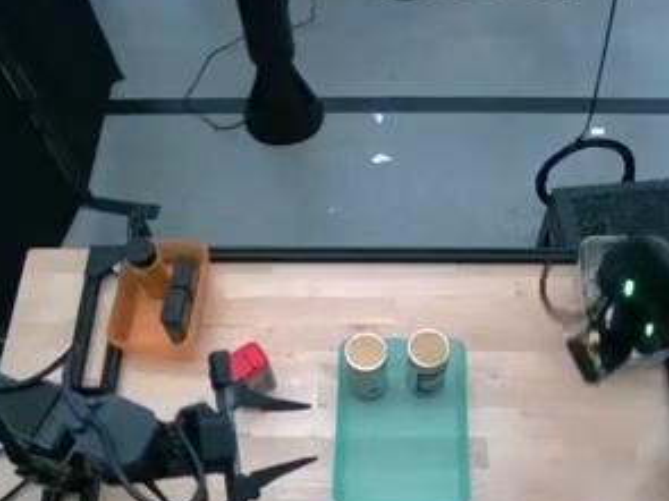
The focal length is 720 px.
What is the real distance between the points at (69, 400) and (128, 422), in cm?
11.0
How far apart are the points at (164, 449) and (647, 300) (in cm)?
48.6
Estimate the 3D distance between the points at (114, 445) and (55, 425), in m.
0.108
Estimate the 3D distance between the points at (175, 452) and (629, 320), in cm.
49.5
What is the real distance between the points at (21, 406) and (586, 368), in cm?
57.0
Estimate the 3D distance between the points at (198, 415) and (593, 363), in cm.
41.4
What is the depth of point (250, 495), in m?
0.705
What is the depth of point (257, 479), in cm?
70.3
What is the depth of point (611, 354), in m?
0.784
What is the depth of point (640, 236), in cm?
69.5
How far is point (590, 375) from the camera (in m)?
0.778
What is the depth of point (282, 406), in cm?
73.3
